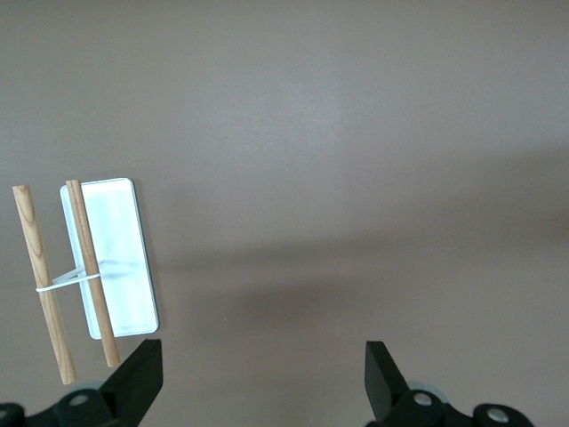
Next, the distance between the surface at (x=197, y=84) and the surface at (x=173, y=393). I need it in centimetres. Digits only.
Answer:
48.1
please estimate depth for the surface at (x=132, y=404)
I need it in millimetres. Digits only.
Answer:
121
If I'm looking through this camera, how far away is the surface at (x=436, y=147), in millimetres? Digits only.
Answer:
503
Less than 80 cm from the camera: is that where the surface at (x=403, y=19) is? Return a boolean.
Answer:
true
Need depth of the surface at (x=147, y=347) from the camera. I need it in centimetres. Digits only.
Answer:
13.9
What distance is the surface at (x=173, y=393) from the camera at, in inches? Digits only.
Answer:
21.7
